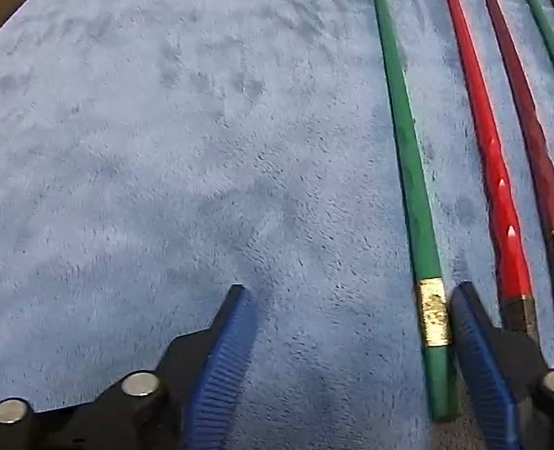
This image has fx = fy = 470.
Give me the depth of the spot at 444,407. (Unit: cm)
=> 10.8 centimeters
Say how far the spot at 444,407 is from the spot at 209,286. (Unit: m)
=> 0.072 meters
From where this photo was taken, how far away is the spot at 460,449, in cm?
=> 10.2 centimeters
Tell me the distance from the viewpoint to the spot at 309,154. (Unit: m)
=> 0.156 meters
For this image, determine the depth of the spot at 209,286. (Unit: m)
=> 0.132 meters
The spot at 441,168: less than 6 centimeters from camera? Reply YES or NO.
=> NO
